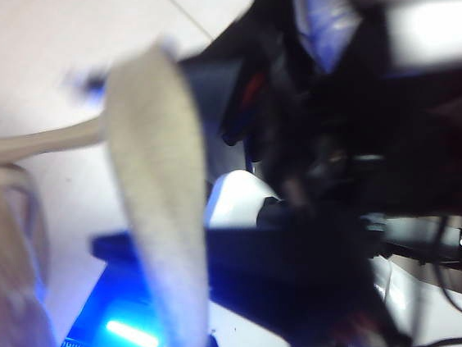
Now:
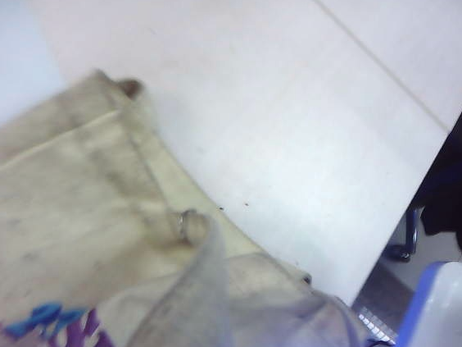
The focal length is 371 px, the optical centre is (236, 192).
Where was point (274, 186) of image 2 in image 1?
[30, 100]
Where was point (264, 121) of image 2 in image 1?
[10, 29]
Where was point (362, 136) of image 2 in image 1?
[132, 50]
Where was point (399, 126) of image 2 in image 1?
[172, 43]
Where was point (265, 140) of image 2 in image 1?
[13, 50]
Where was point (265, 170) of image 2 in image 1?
[16, 82]
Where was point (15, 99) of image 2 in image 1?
out of view
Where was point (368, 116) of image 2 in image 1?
[137, 30]
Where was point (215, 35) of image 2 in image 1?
out of view
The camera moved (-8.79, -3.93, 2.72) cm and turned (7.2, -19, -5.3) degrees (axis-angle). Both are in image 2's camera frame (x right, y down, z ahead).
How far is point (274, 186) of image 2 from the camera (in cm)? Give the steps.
Same point in image 1: (30, 100)
Lens distortion: small
With the camera's turn undone = (30, 100) rotated by (-7.2, 19, 5.3) degrees = (179, 145)
Parallax in x = 179 - 274 = -95 px
Pixels from centre = 179 - 236 = -57 px
Depth = (focal length · move right - pixels from centre · move ahead) / parallax = (371 · (-8.79) - (-57) · 2.72) / (-95) = (-3261.09 - (-155.04)) / (-95) = -3106.05 / (-95) = 32.7 cm
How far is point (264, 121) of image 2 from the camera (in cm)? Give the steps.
Same point in image 1: (10, 29)
Lens distortion: small
With the camera's turn undone = (10, 29) rotated by (-7.2, 19, 5.3) degrees = (172, 86)
Parallax in x = 172 - 264 = -92 px
Pixels from centre = 172 - 236 = -64 px
Depth = (focal length · move right - pixels from centre · move ahead) / parallax = (371 · (-8.79) - (-64) · 2.72) / (-92) = (-3261.09 - (-174.08)) / (-92) = -3087.01 / (-92) = 33.6 cm
